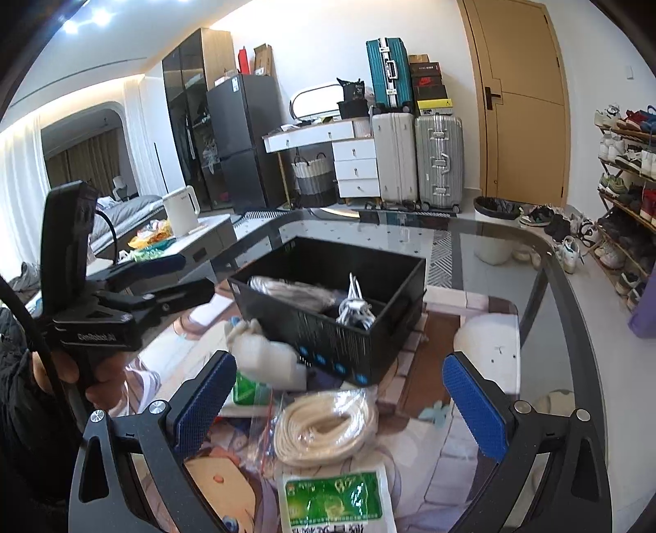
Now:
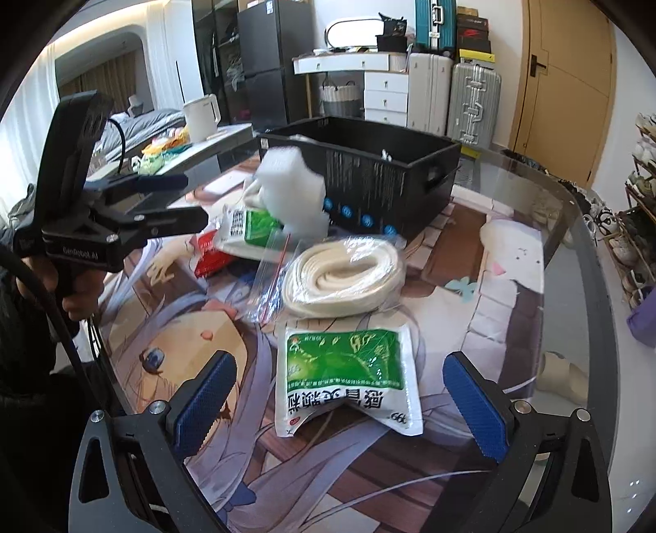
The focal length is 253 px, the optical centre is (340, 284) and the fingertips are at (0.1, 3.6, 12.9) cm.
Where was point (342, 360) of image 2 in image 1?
[330, 502]
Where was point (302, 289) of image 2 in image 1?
[291, 446]
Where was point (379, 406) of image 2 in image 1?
out of view
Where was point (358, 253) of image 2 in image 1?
[334, 408]
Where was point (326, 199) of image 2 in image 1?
[301, 348]
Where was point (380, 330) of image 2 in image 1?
[360, 473]
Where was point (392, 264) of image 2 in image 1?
[364, 417]
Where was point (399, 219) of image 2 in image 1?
[368, 365]
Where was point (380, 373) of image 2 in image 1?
[361, 509]
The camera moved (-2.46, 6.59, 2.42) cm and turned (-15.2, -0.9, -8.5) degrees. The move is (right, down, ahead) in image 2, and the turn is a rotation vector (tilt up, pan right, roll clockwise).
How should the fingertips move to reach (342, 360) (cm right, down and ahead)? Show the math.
Match in image 1: (330, 502)
Lens distortion: too large to triangulate
Depth by eye ~ 13.1 cm
Right of the camera ~ 0.1 cm
Down from the camera ~ 4.1 cm
Offset = (right, down, depth) - fingertips = (0.1, 4.1, 13.1) - (0.1, 3.6, 12.9) = (0.0, 0.5, 0.2) cm
Would closing now pinch that exact spot? yes
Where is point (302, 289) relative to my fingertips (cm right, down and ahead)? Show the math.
Match in image 1: (291, 446)
Lens distortion: too large to triangulate
Depth by eye ~ 16.0 cm
Right of the camera = (x - centre x) * depth / focal length = (302 - 340) * 16.0 / 253 = -2.4 cm
Down from the camera = (y - centre y) * depth / focal length = (289 - 284) * 16.0 / 253 = 0.3 cm
Offset = (right, down, depth) - fingertips = (-2.4, 0.3, 16.0) - (0.1, 3.6, 12.9) = (-2.5, -3.3, 3.1) cm
Would closing now pinch that exact spot? no
